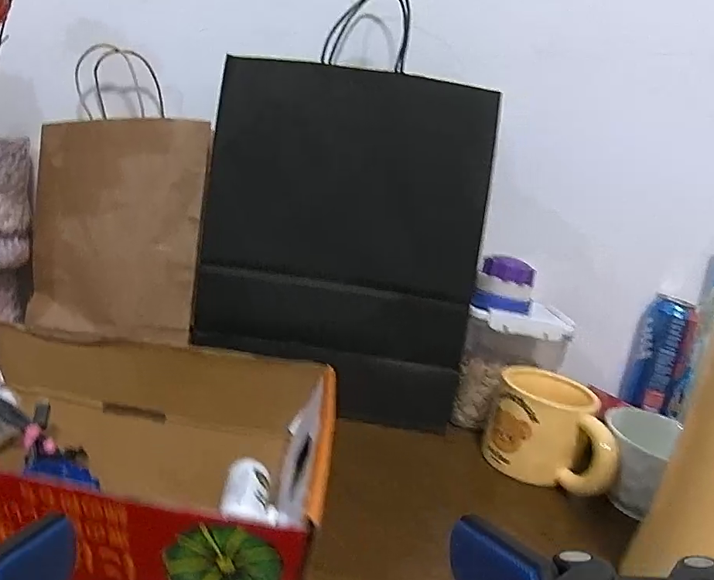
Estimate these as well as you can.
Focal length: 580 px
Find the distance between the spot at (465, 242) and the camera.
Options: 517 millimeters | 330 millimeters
517 millimeters
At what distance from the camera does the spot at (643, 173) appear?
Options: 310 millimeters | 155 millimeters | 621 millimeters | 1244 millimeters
621 millimeters
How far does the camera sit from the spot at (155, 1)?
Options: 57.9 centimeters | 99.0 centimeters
57.9 centimeters
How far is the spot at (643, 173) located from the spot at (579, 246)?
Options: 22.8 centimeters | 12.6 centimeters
12.6 centimeters
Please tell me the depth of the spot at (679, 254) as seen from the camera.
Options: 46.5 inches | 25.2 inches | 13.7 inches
25.2 inches
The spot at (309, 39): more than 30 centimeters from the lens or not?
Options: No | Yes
Yes
